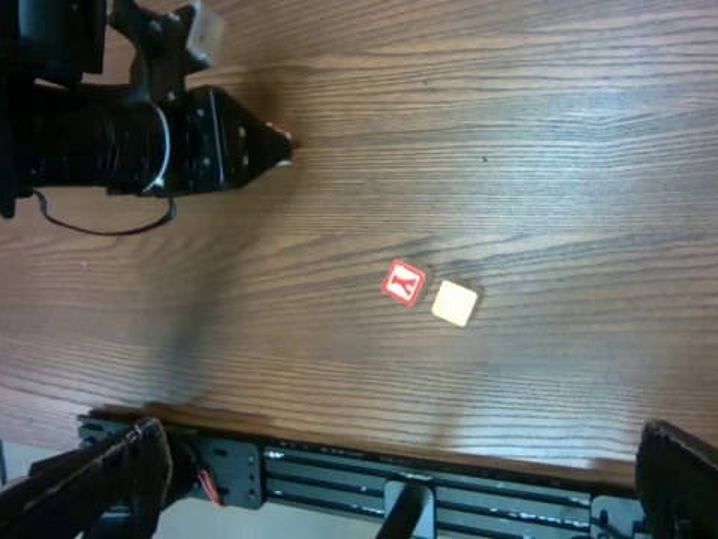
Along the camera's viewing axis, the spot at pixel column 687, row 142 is 0.335 meters out.
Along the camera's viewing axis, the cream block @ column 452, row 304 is 0.387 meters out.
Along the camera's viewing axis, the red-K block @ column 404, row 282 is 0.404 meters out.
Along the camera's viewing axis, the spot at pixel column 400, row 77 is 0.417 meters out.
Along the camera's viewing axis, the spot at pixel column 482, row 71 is 0.389 meters out.
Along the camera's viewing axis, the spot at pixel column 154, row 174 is 0.324 meters out.
